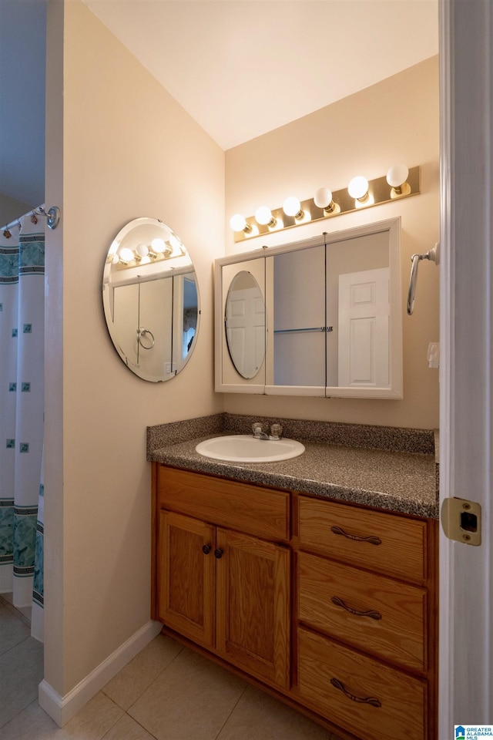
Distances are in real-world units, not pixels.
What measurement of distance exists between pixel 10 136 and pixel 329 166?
1.78 metres

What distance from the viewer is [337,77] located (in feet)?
4.88

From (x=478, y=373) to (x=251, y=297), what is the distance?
1407mm

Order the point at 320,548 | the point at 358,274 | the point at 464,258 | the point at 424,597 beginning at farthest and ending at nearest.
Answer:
the point at 358,274, the point at 320,548, the point at 424,597, the point at 464,258

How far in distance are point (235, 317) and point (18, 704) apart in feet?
5.90

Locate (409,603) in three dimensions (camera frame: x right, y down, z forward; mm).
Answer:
(450, 645, 900)

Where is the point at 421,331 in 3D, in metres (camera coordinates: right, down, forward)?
(0.75, -0.16, 1.39)

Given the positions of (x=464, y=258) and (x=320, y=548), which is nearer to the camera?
(x=464, y=258)

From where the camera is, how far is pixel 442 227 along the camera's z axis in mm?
562

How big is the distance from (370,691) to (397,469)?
65 centimetres

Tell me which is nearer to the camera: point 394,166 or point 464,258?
point 464,258

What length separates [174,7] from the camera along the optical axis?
1.21 m

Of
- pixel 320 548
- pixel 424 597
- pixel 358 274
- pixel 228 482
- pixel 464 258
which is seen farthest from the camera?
pixel 358 274

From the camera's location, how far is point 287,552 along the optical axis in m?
1.11

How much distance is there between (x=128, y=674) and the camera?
4.24 ft

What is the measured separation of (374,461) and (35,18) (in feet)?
6.90

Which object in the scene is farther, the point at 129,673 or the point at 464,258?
the point at 129,673

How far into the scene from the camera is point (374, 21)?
4.13ft

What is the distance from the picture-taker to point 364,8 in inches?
47.9

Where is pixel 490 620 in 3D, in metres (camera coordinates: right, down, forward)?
(0.36, 0.37, 0.48)

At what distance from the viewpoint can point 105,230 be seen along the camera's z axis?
1275 millimetres

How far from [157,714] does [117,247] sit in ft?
5.61

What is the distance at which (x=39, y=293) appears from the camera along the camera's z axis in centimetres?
160
